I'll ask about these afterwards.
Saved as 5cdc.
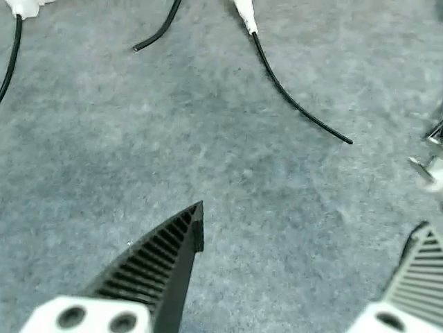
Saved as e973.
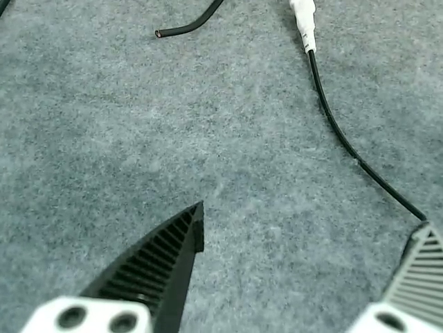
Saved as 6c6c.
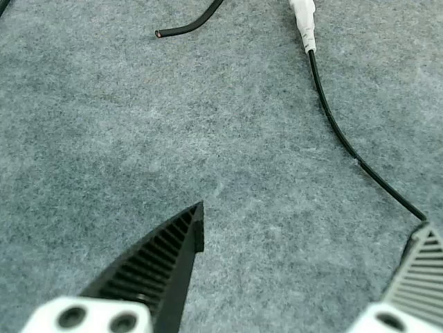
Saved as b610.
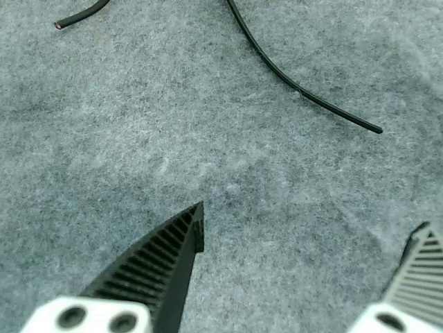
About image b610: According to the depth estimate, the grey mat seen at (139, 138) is 7.3 inches from the camera.
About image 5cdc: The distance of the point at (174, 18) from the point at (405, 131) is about 8.7 inches.
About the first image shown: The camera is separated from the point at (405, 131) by 9.9 inches.
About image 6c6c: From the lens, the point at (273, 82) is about 8.3 inches away.
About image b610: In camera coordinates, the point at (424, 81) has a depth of 7.0 inches.
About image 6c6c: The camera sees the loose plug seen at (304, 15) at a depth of 8.3 inches.
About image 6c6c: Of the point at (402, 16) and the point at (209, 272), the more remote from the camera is the point at (402, 16).
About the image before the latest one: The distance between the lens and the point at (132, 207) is 7.1 inches.
